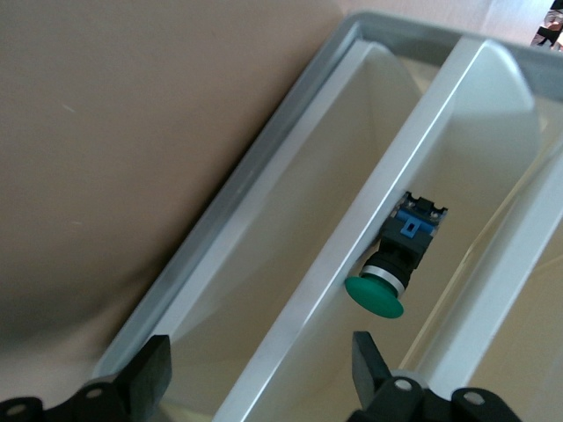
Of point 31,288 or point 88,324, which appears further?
point 88,324

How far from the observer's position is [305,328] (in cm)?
16.0

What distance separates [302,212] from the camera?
0.807ft

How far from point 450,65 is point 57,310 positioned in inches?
9.13

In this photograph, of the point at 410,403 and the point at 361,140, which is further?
the point at 361,140

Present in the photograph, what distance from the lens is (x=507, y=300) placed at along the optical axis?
0.150 meters

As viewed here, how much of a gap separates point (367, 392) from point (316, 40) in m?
0.200

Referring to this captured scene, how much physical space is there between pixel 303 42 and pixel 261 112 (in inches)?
1.98

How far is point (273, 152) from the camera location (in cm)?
20.7

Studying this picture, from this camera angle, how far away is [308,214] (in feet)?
0.837

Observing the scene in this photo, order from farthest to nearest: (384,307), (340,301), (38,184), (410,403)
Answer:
(340,301) > (384,307) > (38,184) > (410,403)

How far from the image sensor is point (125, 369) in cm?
12.2

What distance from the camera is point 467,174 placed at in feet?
0.807

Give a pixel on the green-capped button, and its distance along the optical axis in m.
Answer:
(387,277), 0.169 m

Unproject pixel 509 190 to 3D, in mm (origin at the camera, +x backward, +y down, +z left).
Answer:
(-246, -18, -164)

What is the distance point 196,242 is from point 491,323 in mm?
155

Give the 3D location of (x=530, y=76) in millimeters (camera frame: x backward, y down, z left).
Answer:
(-188, -77, -137)

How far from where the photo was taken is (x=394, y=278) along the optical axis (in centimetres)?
16.9
